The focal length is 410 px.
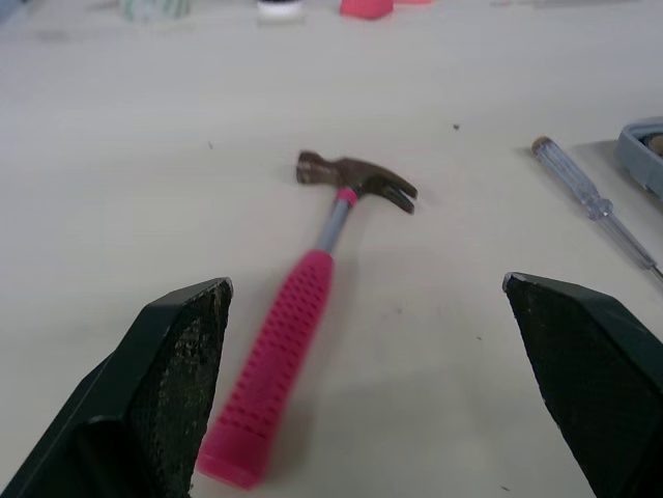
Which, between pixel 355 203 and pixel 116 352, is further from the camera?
pixel 355 203

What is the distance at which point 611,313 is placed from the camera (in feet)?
0.232

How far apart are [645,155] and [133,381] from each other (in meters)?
0.270

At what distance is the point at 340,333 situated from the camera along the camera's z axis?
0.161 metres

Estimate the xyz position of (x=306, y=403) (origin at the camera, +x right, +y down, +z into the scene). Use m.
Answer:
(-0.010, 0.053, 0.142)

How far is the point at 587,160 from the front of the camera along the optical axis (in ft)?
0.774

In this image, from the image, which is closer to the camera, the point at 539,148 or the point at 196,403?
the point at 196,403

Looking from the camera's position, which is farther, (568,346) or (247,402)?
(247,402)

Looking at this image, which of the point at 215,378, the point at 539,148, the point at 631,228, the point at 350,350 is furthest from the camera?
the point at 539,148

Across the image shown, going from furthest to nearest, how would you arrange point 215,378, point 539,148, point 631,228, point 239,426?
point 539,148, point 631,228, point 239,426, point 215,378

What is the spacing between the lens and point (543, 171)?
0.230m

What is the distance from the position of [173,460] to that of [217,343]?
0.030m

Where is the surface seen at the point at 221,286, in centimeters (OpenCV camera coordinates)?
(-2.7, 0.9, 9.9)

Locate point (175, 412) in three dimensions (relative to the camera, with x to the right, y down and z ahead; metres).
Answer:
(-0.027, 0.027, 0.068)

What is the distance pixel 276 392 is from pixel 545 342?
0.088 metres

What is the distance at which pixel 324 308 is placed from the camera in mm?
168

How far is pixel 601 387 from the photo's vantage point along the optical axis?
6.8cm

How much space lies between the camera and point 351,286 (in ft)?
0.577

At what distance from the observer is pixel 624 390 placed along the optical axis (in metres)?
0.063

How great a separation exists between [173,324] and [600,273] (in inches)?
7.27

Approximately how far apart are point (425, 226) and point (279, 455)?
0.123 metres

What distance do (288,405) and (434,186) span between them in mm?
141

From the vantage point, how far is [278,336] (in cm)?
15.0
